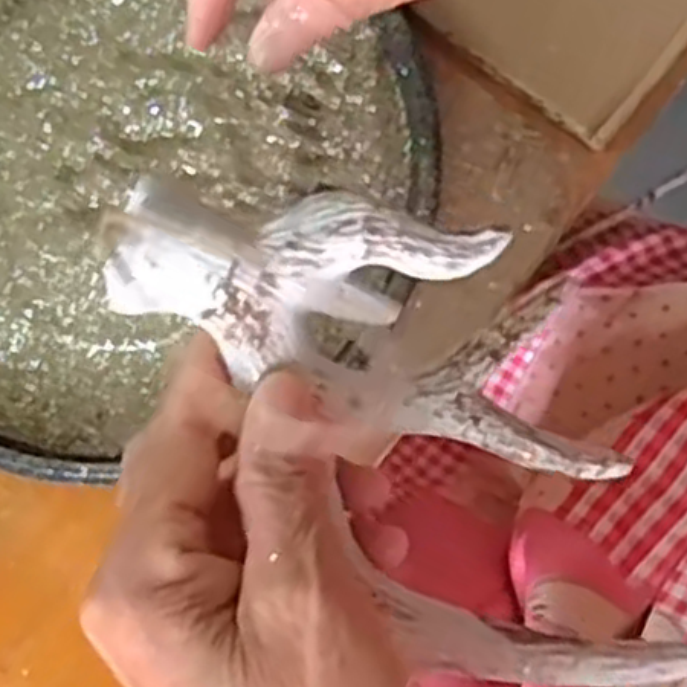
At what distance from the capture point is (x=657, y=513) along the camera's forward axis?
420 millimetres

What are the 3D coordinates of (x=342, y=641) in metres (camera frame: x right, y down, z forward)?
(0.000, 0.061, 0.211)

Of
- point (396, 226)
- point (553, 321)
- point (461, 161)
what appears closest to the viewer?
point (396, 226)

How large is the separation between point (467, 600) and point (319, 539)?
24.6 cm

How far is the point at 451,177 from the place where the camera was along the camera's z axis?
395mm

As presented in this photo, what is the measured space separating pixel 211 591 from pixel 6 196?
21.0cm

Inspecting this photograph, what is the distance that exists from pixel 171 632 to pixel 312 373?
0.07 meters

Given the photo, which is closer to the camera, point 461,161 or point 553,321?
point 461,161

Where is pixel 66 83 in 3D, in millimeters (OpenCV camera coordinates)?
(-105, -99, 387)

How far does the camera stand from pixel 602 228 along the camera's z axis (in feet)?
1.66

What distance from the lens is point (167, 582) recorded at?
219 mm

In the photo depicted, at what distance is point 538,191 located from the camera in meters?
0.40

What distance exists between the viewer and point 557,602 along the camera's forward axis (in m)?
0.39

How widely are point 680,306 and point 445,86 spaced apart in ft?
0.51

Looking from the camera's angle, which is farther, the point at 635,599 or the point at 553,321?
the point at 553,321

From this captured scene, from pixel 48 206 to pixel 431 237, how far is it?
0.582 ft

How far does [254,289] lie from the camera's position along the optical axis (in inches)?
9.62

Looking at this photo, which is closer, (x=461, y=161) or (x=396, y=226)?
(x=396, y=226)

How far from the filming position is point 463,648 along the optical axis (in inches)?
10.95

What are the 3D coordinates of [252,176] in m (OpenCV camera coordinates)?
(-0.034, -0.063, 0.386)

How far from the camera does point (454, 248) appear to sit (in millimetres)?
259

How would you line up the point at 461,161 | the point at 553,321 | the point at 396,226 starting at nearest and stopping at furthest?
the point at 396,226
the point at 461,161
the point at 553,321

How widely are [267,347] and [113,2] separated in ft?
0.69
